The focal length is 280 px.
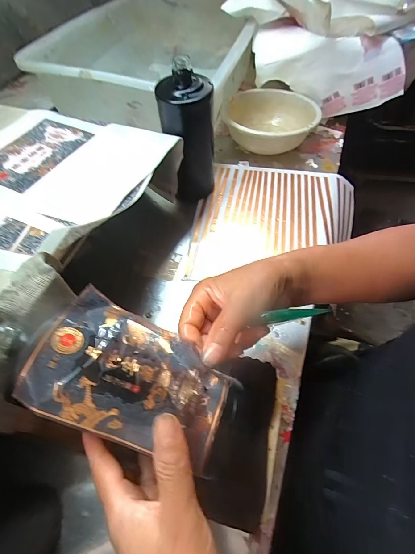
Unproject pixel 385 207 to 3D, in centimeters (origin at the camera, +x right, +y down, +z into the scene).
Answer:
(87.6, -34.3, 136.6)

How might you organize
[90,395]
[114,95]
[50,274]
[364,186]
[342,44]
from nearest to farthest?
1. [90,395]
2. [50,274]
3. [114,95]
4. [342,44]
5. [364,186]

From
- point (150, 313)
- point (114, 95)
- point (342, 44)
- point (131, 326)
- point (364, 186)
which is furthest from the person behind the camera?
point (364, 186)

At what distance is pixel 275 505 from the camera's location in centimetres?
26.7

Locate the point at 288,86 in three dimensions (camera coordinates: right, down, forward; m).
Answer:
(0.171, -0.402, 0.586)

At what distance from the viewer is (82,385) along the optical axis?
0.189 metres

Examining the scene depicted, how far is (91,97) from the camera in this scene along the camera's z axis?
50.1 centimetres

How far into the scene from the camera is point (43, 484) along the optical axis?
27.3 centimetres

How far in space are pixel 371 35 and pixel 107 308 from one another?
26.89 inches

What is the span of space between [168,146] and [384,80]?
0.473m

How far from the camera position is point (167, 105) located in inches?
14.25

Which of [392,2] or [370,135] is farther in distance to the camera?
[370,135]

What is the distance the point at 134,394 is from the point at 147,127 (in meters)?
0.487

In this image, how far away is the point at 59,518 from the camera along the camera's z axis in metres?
0.272

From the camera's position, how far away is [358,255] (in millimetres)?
280

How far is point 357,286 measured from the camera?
28.6 cm

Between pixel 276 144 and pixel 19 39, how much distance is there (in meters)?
0.729

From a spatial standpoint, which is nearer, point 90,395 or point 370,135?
point 90,395

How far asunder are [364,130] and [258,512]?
1.358 metres

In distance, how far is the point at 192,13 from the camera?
0.638 m

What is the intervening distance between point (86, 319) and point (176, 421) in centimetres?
10.0

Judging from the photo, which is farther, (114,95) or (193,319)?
(114,95)

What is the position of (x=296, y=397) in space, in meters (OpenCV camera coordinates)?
(0.102, 0.138, 0.318)
